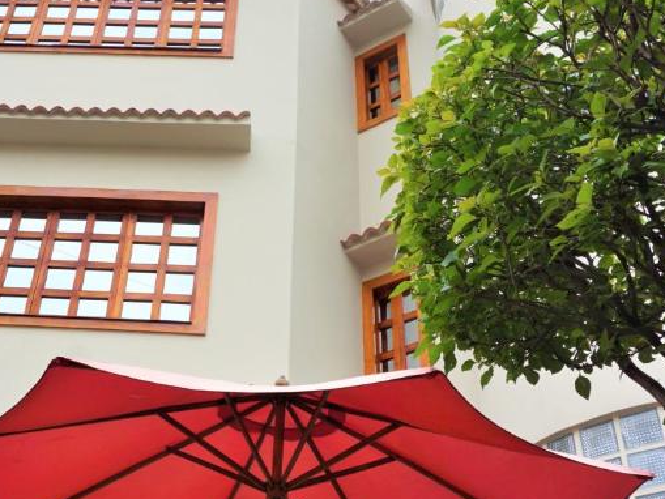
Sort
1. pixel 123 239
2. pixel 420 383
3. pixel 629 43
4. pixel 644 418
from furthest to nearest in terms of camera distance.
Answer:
pixel 123 239
pixel 644 418
pixel 629 43
pixel 420 383

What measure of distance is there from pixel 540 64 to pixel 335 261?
464 cm

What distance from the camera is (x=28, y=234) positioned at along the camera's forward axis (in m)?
7.33

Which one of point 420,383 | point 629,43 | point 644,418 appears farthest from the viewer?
point 644,418

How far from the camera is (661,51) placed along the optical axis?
317cm

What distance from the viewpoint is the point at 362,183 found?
9214 mm

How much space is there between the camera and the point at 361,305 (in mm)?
8158

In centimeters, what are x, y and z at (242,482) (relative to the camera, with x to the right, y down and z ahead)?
(-36, 93, 337)

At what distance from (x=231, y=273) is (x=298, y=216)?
3.02ft

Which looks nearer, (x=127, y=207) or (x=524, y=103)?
(x=524, y=103)

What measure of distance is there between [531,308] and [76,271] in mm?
4649

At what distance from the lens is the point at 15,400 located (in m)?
6.09

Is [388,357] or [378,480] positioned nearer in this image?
[378,480]

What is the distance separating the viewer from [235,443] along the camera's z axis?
3596mm

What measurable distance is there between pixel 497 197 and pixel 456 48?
0.72m

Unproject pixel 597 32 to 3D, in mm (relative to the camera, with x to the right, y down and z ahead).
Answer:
(973, -807, 3371)

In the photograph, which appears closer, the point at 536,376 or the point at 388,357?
the point at 536,376

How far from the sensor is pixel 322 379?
700 cm

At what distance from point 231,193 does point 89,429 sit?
445cm

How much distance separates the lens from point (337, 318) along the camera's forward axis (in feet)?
25.3

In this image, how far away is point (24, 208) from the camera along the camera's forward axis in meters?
7.55

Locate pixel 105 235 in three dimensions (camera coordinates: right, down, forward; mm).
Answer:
(-2004, -122, 7389)

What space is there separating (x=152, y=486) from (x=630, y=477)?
1902mm
